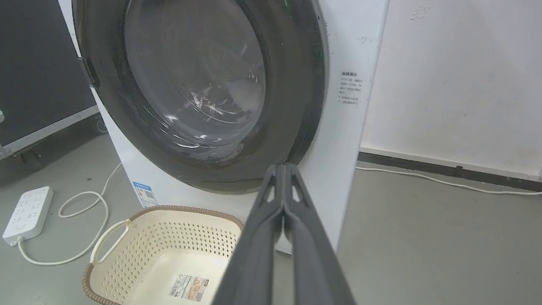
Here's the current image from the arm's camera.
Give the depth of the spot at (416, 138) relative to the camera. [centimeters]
85.1 centimetres
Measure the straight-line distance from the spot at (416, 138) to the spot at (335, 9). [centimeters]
72.8 centimetres
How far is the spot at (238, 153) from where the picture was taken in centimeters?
43.5 centimetres
